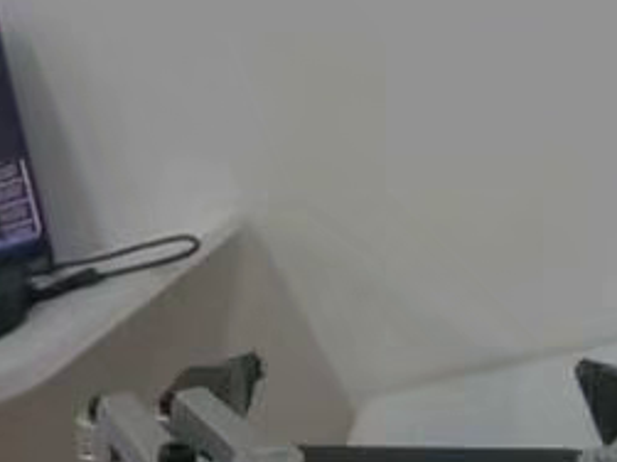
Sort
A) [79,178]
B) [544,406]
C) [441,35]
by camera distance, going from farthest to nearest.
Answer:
1. [79,178]
2. [441,35]
3. [544,406]

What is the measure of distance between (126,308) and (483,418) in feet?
0.987

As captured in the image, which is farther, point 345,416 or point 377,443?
point 345,416

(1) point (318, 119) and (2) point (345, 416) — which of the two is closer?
(1) point (318, 119)

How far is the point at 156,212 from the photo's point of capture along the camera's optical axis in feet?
2.705

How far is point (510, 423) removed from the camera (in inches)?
25.35

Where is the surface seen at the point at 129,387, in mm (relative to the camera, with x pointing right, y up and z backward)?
(-184, -161, -879)

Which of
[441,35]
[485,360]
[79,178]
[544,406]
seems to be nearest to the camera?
[544,406]

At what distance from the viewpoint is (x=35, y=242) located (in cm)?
82.1

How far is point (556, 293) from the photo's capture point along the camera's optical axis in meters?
0.726

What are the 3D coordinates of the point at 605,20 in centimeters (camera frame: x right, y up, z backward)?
(25.4, 17.9, -65.9)

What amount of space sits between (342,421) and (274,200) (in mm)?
230

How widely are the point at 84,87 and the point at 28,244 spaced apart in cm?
16.3

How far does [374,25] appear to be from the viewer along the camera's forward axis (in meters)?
0.718

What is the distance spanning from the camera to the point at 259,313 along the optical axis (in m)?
0.817

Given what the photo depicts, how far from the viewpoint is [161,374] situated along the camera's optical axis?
865 millimetres

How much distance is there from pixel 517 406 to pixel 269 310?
0.266 meters

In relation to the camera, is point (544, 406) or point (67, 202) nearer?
point (544, 406)

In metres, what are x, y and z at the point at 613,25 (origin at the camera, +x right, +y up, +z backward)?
(0.261, 0.175, -0.658)

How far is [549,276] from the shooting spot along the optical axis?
0.725 metres

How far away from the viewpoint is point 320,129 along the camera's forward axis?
0.756 m

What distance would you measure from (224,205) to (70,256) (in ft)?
0.595

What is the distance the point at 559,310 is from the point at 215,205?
0.343 meters
